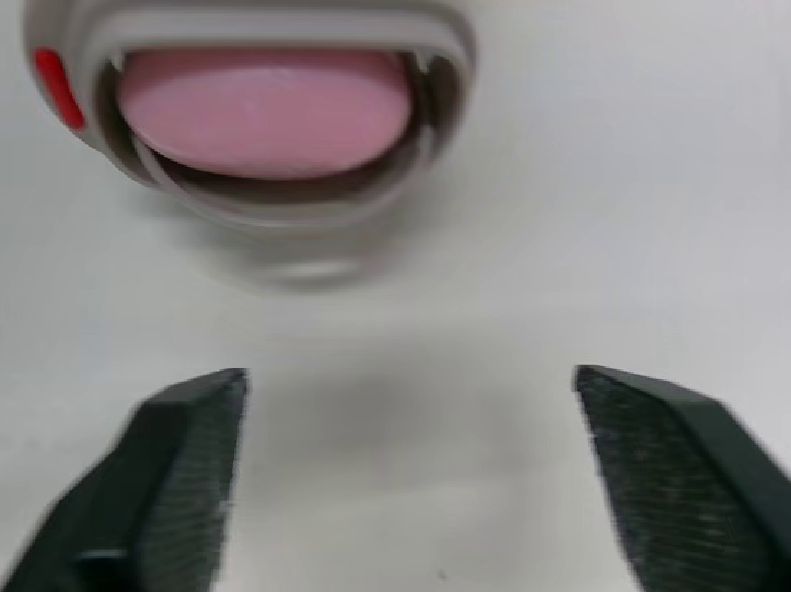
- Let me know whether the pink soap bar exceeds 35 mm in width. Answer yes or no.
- No
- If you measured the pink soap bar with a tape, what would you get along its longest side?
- Taking its longest dimension, the pink soap bar measures about 46 mm.
